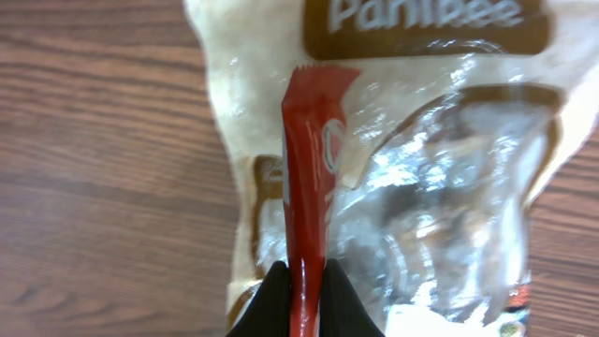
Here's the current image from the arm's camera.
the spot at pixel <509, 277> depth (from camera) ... 15 centimeters
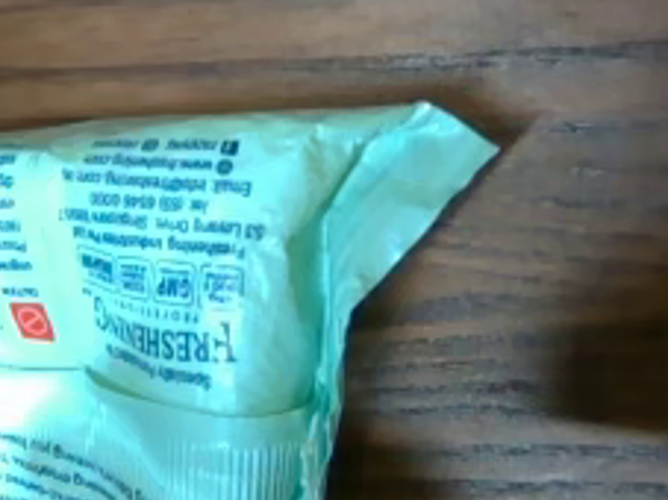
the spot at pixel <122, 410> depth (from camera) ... 10 centimeters
